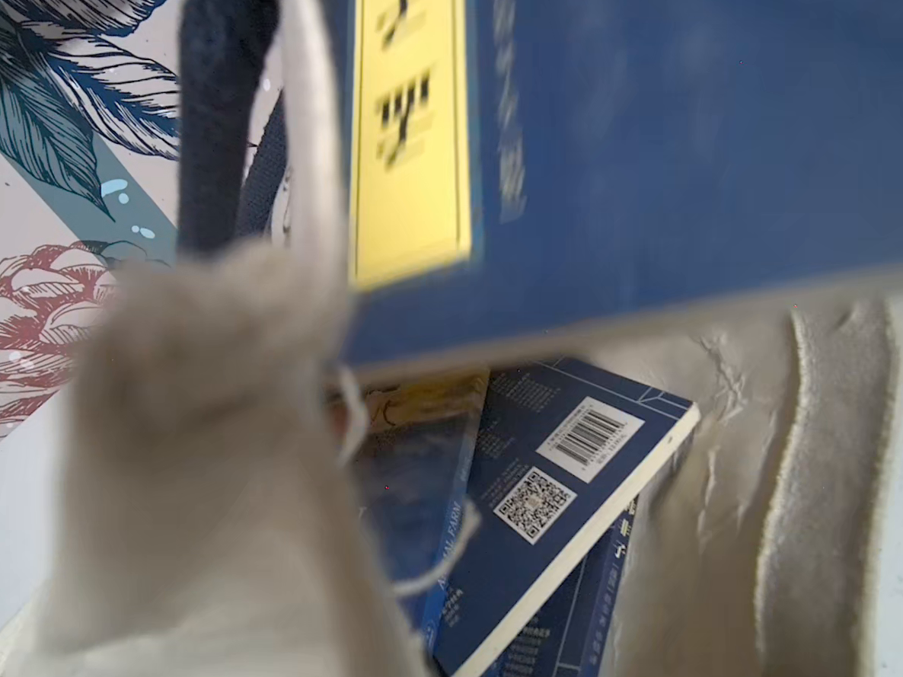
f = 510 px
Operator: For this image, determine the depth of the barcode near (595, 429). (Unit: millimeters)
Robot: 215 millimeters
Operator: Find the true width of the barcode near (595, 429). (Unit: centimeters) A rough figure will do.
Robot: 3 centimeters
